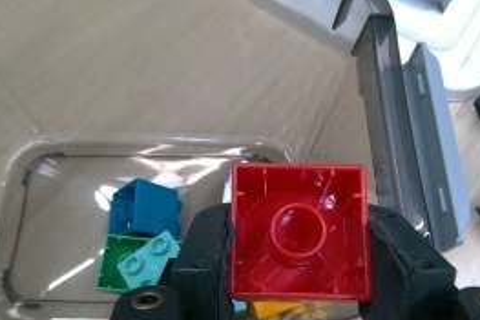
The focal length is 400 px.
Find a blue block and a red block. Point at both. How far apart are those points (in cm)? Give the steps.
Blue block: at (146, 203), depth ≈ 23.0 cm
Red block: at (300, 209), depth ≈ 9.7 cm
Difference in the image plane ≈ 7.6 cm
Depth difference = 23.0 − 9.7 = 13.3 cm
Straight-line distance = √(difference in the image plane² + depth difference²) = √(7.6² + 13.3²) = 15.3 cm
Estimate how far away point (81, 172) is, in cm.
26.7
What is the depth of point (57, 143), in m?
0.272
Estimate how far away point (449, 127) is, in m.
0.158
